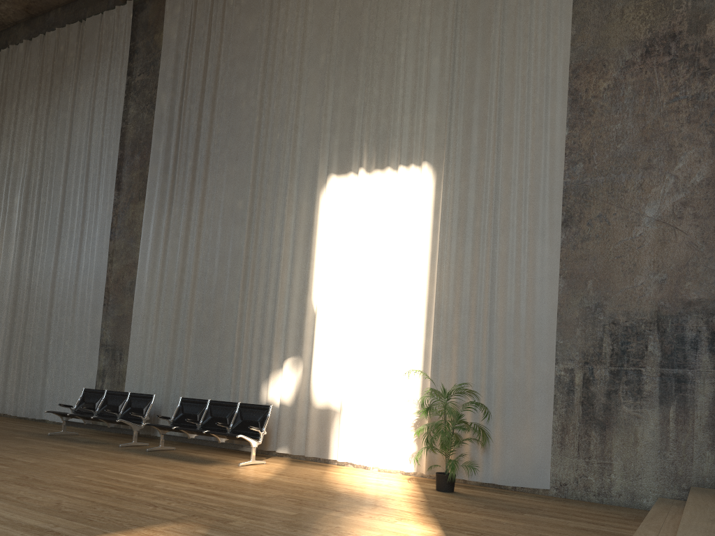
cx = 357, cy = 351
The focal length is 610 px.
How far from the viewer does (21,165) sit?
13.9m

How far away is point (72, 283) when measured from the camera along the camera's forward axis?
1248cm

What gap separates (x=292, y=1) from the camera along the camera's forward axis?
1030 cm

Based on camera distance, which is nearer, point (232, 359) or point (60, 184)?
point (232, 359)

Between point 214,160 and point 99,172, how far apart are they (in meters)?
3.14

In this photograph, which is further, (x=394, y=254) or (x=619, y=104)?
(x=394, y=254)

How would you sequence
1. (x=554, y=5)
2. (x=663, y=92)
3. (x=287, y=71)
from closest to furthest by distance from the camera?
(x=663, y=92) → (x=554, y=5) → (x=287, y=71)

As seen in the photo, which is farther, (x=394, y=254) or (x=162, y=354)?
(x=162, y=354)

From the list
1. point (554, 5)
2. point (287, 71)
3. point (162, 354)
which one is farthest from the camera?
point (162, 354)

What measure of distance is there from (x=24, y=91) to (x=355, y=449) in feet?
38.7

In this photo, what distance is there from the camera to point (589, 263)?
25.1 ft

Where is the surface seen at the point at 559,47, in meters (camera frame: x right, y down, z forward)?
(2.62, -3.93, 7.94)

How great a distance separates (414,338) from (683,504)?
3.80 m

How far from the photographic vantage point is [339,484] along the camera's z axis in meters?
7.26

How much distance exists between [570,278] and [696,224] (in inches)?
59.2

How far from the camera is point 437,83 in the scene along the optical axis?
8.80 metres

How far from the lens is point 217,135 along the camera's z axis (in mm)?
10868

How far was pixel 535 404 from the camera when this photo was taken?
765 cm

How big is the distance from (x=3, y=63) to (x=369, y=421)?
13.0m

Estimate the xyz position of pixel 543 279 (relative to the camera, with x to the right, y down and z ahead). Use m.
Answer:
(2.35, -0.90, 7.76)

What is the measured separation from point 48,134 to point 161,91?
11.3ft

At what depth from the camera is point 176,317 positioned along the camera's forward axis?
429 inches

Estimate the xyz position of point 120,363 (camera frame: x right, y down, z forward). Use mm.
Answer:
(-4555, 237, 11790)
